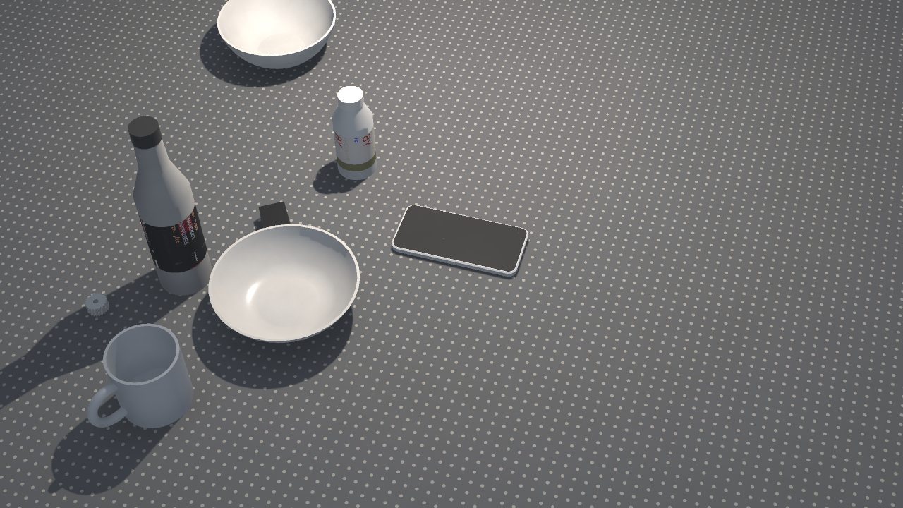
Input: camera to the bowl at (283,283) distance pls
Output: About 1.3 meters
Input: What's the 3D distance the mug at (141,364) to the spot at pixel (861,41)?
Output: About 1.0 meters
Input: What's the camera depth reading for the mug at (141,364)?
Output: About 1.2 meters
